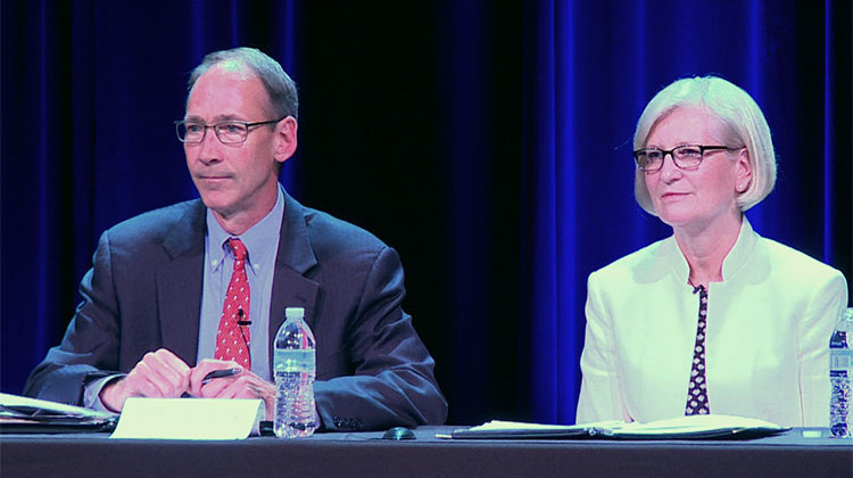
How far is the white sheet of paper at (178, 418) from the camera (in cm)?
597.8
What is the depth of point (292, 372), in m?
6.134
